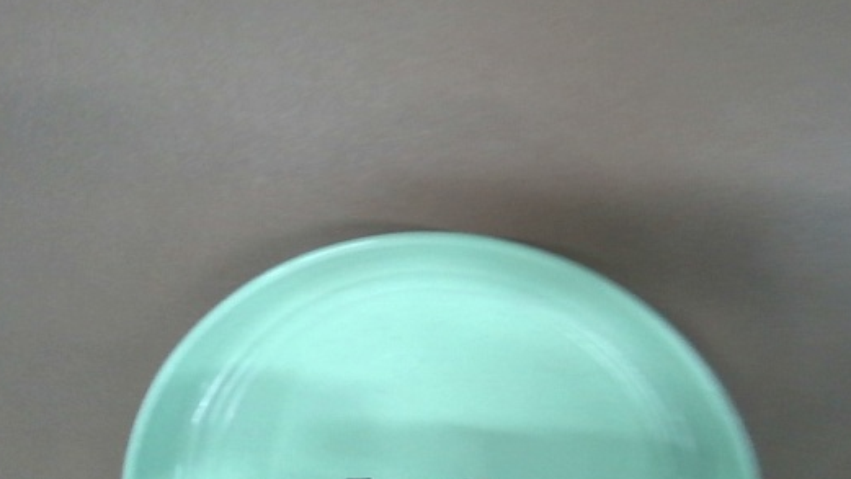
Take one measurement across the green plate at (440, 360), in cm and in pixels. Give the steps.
True span ≈ 18.0 cm
Opposite edges: (147, 392), (752, 450)
Apparent span = √((752 - 147)² + (450 - 392)²) = 608 px
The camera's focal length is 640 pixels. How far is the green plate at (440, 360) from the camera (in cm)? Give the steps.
Distance from the camera = focal length × true span / apparent span = 640 × 18.0 / 608 = 18.9 cm
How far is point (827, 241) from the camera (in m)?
0.197
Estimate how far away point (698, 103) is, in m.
0.191
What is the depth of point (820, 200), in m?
0.194
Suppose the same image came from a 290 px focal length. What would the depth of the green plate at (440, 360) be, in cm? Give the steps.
Distance from the camera = focal length × true span / apparent span = 290 × 18.0 / 608 = 8.6 cm
